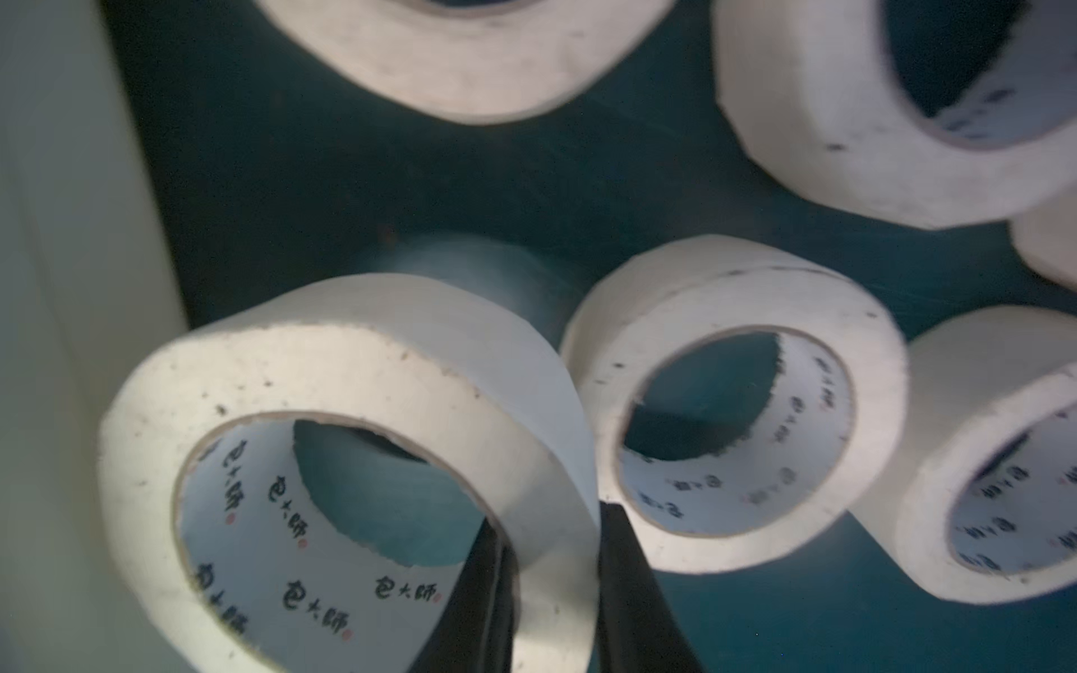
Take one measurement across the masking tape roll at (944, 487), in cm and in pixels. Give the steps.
Real size ≈ 11.2 cm
Edge pixels: (964, 315), (964, 602)
Size in the image = 602 - 315 = 287 px
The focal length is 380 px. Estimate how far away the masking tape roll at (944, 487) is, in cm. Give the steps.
Depth = focal length · real size / size in the image = 380 · 11.2 / 287 = 14.8 cm
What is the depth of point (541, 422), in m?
0.071
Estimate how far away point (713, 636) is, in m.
0.218
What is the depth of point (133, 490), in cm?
8.0
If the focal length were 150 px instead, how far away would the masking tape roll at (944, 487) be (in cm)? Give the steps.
Depth = focal length · real size / size in the image = 150 · 11.2 / 287 = 5.9 cm
